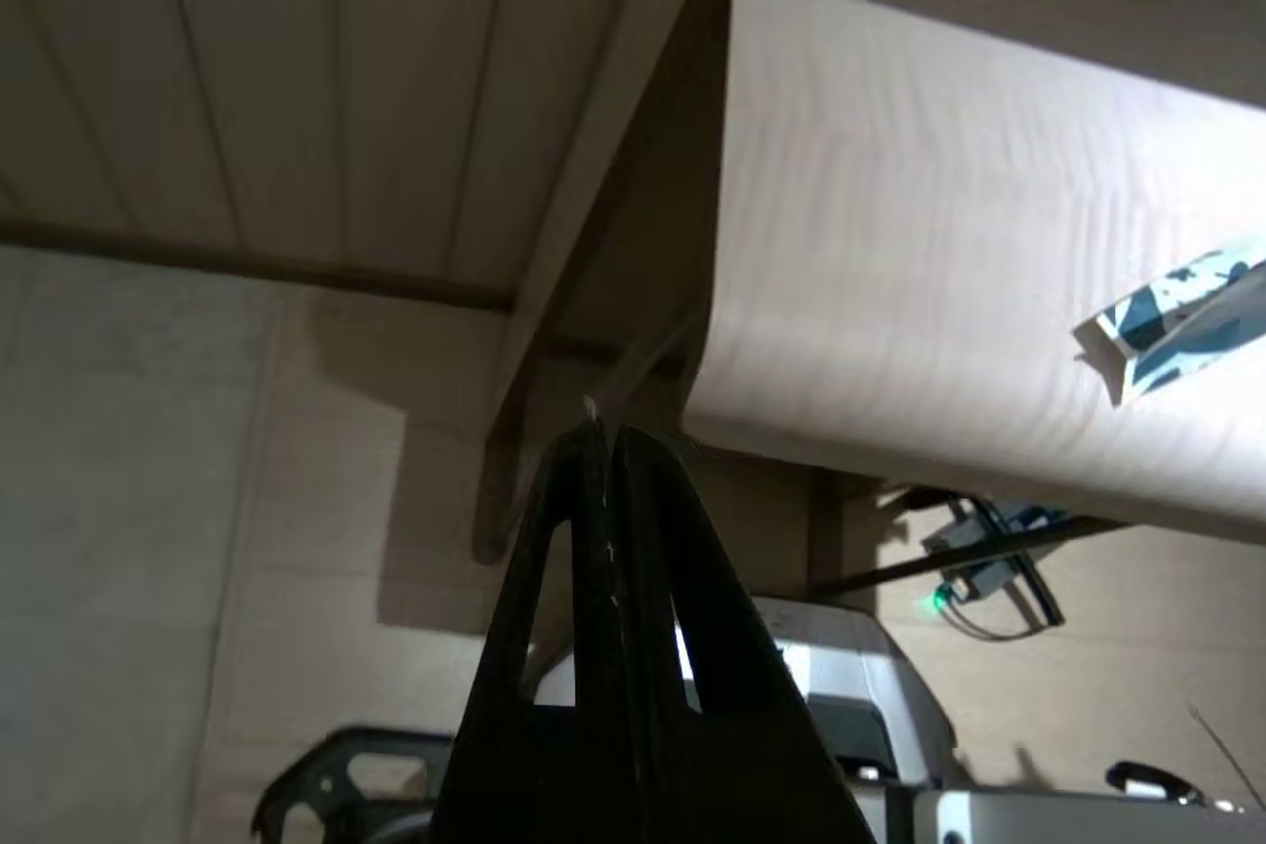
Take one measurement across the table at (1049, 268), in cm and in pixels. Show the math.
Physical size: about 20.1 cm
Endpoints: (1010, 494), (1086, 65)
Size in the image = sqrt((1086 - 1010)^2 + (494 - 65)^2) = 436 px
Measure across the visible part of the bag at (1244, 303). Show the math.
Physical size: about 4.2 cm
Endpoints: (1218, 250), (1261, 336)
Size in the image = sqrt((1261 - 1218)^2 + (336 - 250)^2) = 96 px
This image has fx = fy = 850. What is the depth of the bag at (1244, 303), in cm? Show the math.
Depth = focal length * physical size / size in the image = 850 * 4.2 / 96 = 37.2 cm
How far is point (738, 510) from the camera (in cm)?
117.8
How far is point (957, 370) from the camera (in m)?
0.34
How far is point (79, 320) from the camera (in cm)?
106.0
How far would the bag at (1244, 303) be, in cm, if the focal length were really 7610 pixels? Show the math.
Depth = focal length * physical size / size in the image = 7610 * 4.2 / 96 = 332.9 cm
